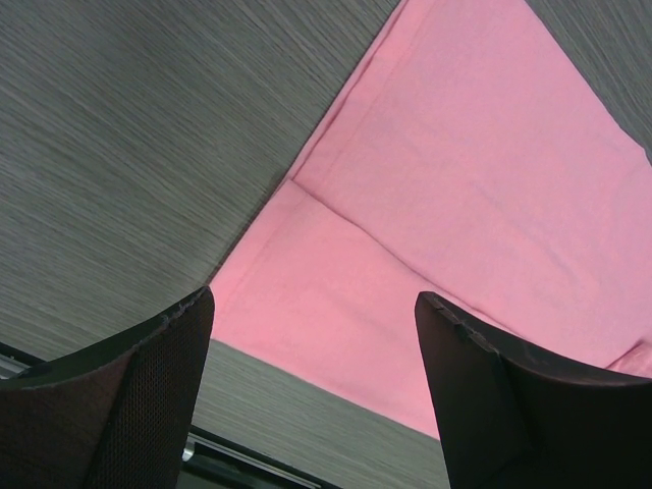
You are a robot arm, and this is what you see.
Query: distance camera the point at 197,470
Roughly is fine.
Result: 32 centimeters
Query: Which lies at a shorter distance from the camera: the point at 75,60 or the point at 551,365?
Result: the point at 551,365
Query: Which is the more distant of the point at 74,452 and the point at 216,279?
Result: the point at 216,279
